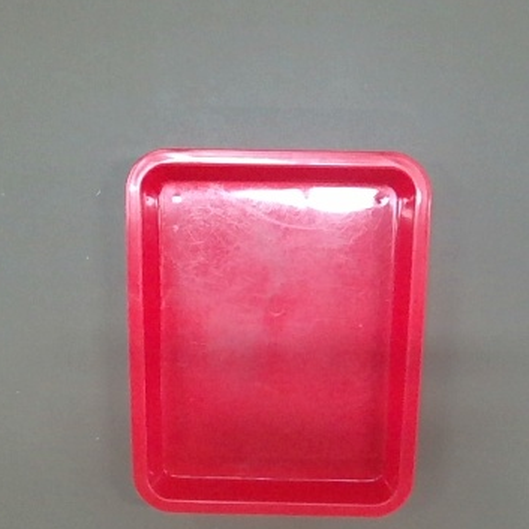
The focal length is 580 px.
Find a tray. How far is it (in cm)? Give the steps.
Position in the image: (279, 261)
Edges: (274, 512), (279, 151)
Span in the image = sqrt((279 - 274)^2 + (512 - 151)^2) = 361 px
True span: about 32.7 cm
Depth = focal length * true span / span in the image = 580 * 32.7 / 361 = 52.5 cm
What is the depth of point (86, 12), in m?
0.50
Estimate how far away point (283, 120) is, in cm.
51.4
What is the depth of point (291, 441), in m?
0.56
